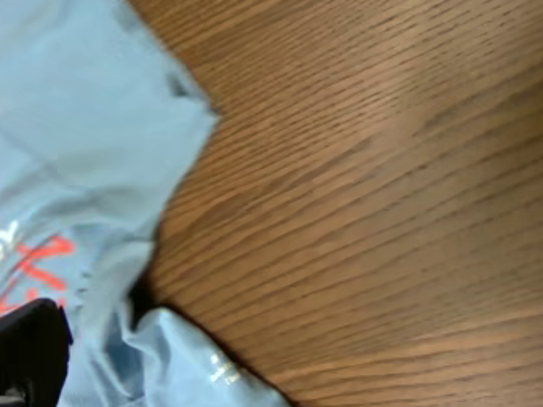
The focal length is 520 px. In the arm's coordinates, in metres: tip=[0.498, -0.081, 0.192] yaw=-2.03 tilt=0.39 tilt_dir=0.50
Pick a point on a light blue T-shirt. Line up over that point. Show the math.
Light blue T-shirt: at (42, 142)
Where the gripper would land: (428, 132)
Gap right in the image ≈ -0.274 m
Gap up in the image ≈ -0.026 m
Image right, in the arm's axes = (cos(yaw), sin(yaw)) = (cos(-2.03), sin(-2.03)) = (-0.443, -0.896)
Image up, in the arm's axes = (-sin(yaw), cos(yaw)) = (0.896, -0.443)
Move = gap right · image right + gap up · image up = -0.274 · (-0.443, -0.896) + (-0.026) · (0.896, -0.443) = (0.098, 0.257) m
Goal = tip + move = (0.498, -0.081) + (0.098, 0.257) = (0.596, 0.176) m
Distance to move = √(0.098² + 0.257²) = 0.275 m
Lined up already (within 0.02 m)? 0.275 ≥ 0.02, so no
